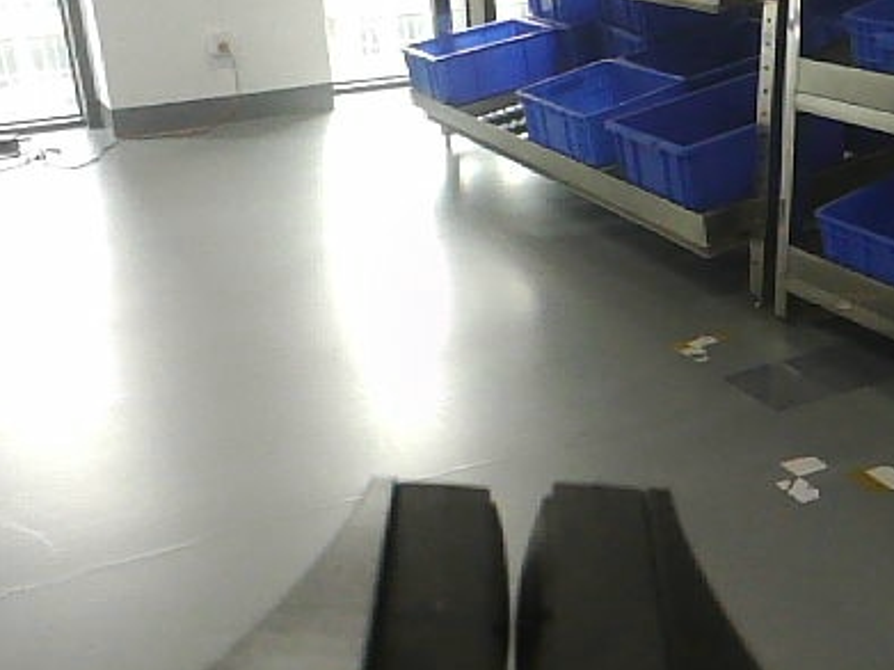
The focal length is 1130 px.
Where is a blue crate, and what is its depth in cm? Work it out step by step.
Position in the image: (568, 110)
Endpoints: (531, 138), (682, 85)
Apparent size = √((682 − 531)² + (138 − 85)²) = 160 px
True size ≈ 45.1 cm
Depth = focal length × true size ÷ apparent size = 1130 × 45.1 ÷ 160 = 318.5 cm
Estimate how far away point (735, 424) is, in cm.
206.3
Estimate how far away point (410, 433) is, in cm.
212.4
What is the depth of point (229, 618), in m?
1.650
